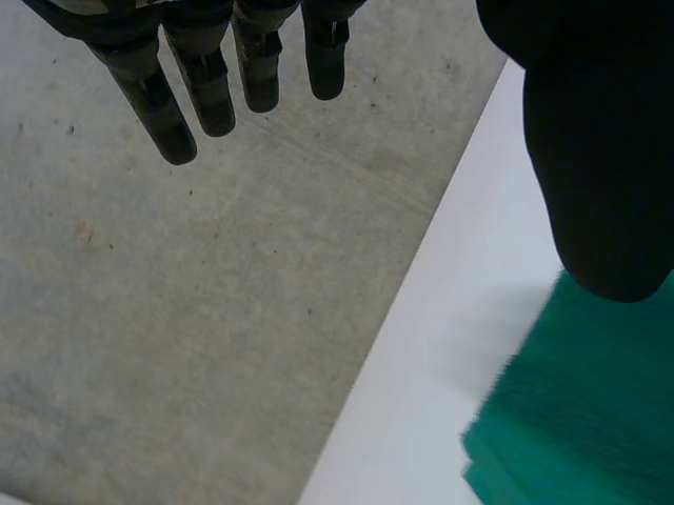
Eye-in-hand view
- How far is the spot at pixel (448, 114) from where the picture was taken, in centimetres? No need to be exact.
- Looks like 62 centimetres.
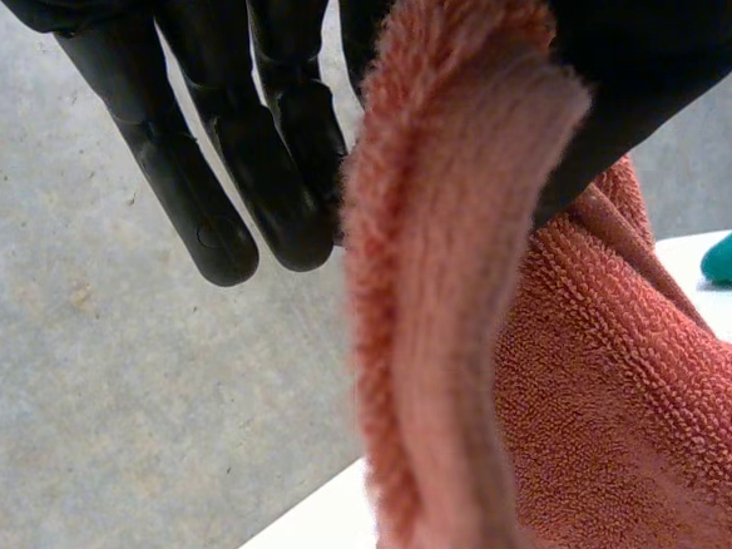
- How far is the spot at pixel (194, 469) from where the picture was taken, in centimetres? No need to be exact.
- Looks like 67 centimetres.
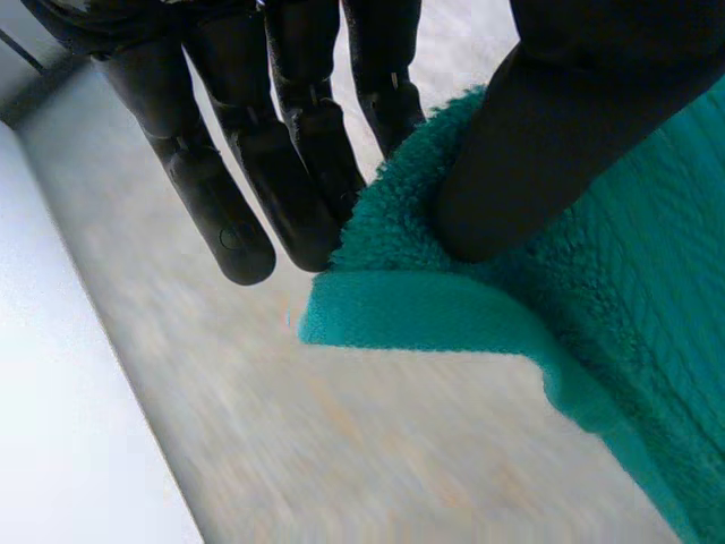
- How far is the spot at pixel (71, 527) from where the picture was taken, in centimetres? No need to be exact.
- Looks like 46 centimetres.
